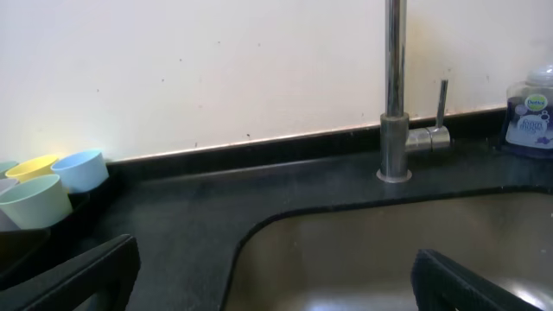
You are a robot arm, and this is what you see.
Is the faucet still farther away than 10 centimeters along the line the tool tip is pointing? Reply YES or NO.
YES.

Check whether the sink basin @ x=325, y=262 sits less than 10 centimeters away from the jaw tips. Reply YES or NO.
NO.

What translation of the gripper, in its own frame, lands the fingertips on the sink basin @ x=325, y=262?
Move 6.6 centimeters right, 24.2 centimeters down and 21.3 centimeters forward.

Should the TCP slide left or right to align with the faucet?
The faucet? right.

